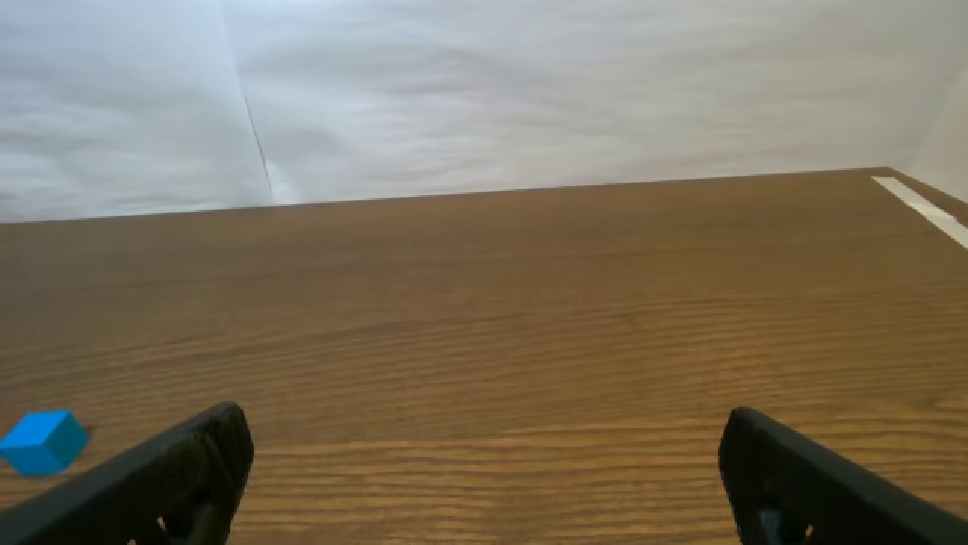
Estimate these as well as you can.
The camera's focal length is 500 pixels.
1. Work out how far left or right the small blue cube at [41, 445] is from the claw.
26.2 cm to the left.
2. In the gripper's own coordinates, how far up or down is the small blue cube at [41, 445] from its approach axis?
15.0 cm down.
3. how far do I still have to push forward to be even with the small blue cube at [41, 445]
13.0 cm.
